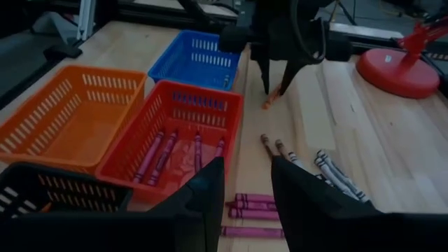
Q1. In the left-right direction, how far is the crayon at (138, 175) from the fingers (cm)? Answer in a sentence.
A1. The TCP must translate sideways to align with the crayon at (138, 175), by 10.8 centimetres left.

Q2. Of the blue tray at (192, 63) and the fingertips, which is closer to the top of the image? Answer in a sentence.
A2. The blue tray at (192, 63) is nearer the top of the image than the fingertips.

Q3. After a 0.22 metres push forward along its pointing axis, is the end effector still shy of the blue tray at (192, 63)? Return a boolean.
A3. true

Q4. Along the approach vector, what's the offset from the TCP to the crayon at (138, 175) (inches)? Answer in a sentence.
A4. Along the tool axis, the crayon at (138, 175) sits beyond the tool tip by 4.7 inches.

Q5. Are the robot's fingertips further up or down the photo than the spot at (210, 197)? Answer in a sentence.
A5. The robot's fingertips are further up in the photo.

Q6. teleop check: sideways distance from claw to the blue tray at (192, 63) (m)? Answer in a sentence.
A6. The left/right displacement of the blue tray at (192, 63) relative to the tool tip is 0.077 metres left.

